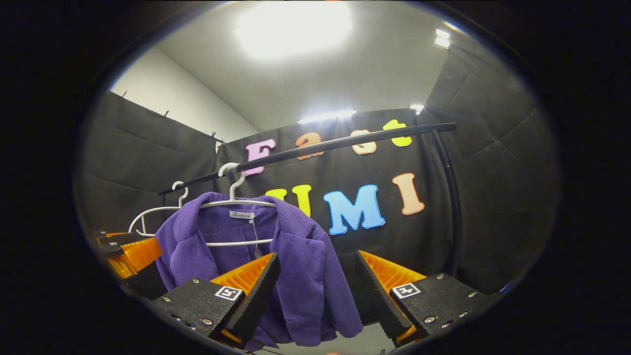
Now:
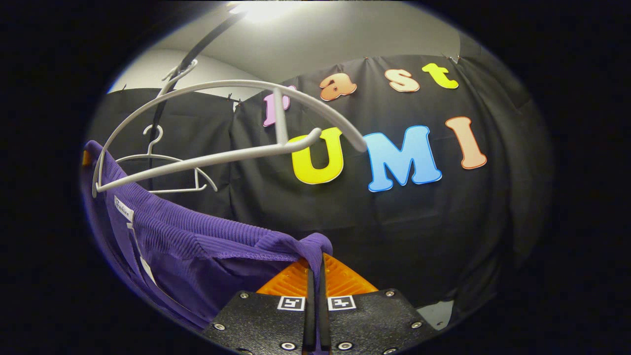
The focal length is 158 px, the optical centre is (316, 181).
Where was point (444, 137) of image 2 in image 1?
[390, 191]
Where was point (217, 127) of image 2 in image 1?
[201, 166]
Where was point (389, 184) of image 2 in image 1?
[344, 229]
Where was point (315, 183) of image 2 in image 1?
hidden
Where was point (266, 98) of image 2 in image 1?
[248, 147]
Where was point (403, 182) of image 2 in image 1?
[355, 227]
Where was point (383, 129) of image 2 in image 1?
[342, 187]
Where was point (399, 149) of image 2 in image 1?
[353, 203]
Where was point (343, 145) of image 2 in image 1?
[310, 199]
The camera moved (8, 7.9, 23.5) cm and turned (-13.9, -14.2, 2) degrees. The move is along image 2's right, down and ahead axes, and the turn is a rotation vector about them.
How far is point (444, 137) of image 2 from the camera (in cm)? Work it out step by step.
Same point in image 1: (390, 191)
Lens distortion: too large to triangulate
Estimated depth ≈ 51.5 cm
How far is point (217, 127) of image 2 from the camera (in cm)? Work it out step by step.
Same point in image 1: (201, 166)
Lens distortion: too large to triangulate
Estimated depth ≈ 96.8 cm
